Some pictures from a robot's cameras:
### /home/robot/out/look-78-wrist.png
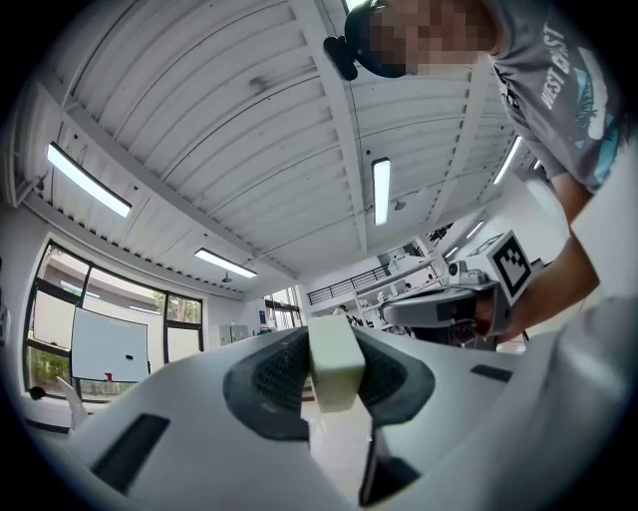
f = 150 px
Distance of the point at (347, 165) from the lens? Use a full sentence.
Along the camera's viewing axis, the point at (347, 165) is 5.2 ft out.
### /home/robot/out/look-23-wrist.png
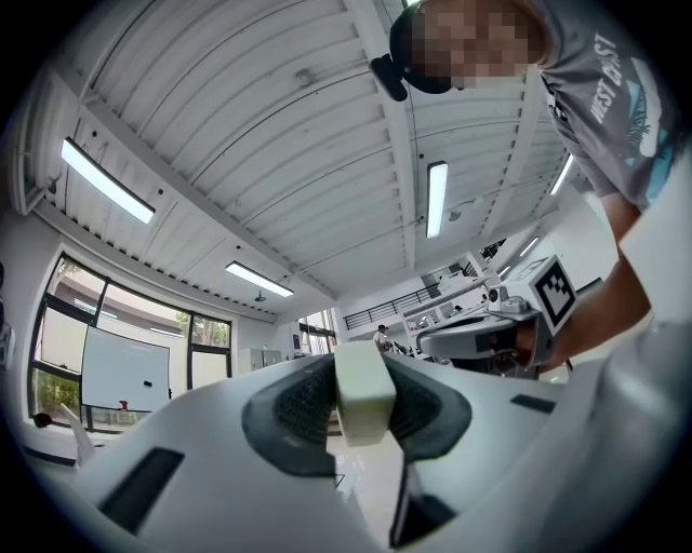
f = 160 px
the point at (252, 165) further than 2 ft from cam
Yes
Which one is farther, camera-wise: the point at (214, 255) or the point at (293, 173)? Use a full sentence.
Ranking the point at (214, 255) and the point at (293, 173) by depth, the farther comes out as the point at (214, 255).
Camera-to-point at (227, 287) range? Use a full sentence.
Measured from the camera, the point at (227, 287) is 8.7 ft away.
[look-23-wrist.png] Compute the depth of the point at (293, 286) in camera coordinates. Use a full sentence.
The camera is separated from the point at (293, 286) by 10.3 ft.
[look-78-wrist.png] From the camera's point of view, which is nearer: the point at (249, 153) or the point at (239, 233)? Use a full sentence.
Looking at the point at (249, 153) and the point at (239, 233), the camera sits closer to the point at (249, 153).
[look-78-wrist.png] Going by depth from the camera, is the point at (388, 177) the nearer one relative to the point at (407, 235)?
Yes
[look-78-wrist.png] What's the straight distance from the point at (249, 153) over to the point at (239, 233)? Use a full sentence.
From the point at (249, 153) to the point at (239, 233) it is 4.1 ft.
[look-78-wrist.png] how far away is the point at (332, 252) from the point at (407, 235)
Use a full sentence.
The distance of the point at (407, 235) from the point at (332, 252) is about 6.3 ft.
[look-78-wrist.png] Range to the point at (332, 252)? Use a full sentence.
From the lens, the point at (332, 252) is about 11.5 ft away.
